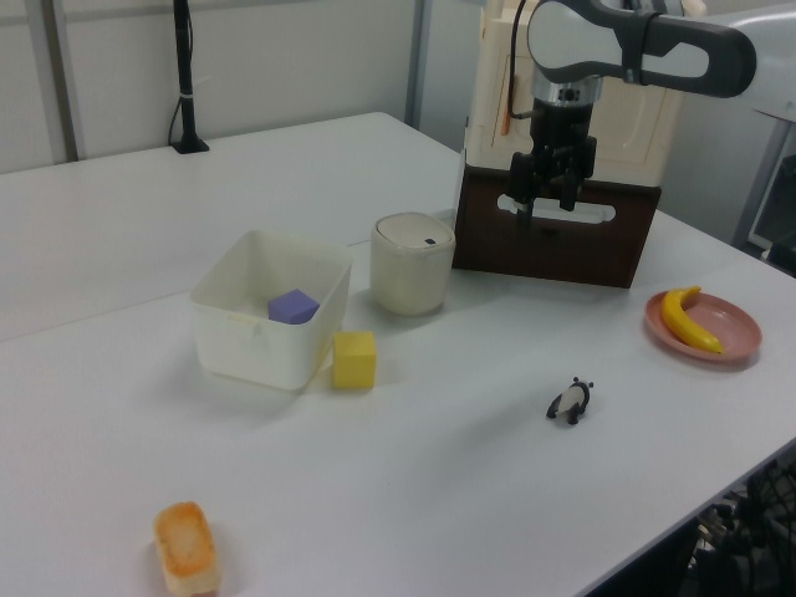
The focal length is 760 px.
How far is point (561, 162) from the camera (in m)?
0.981
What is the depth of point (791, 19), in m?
0.637
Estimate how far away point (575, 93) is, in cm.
91.3
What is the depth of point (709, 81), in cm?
67.2
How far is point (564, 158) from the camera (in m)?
0.995
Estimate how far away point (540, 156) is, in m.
0.968
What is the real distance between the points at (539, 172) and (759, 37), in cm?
37.4
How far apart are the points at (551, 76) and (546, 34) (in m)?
0.049
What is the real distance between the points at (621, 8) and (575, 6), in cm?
5.3
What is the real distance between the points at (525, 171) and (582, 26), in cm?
23.4
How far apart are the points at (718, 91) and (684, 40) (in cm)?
5.5
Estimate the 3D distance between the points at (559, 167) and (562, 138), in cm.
4.5
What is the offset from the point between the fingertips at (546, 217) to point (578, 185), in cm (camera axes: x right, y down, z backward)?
4.6, -4.4, -0.6
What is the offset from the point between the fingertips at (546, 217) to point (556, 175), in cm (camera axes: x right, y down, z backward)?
0.4, -4.9, 4.4
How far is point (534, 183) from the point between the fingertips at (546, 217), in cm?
7.5
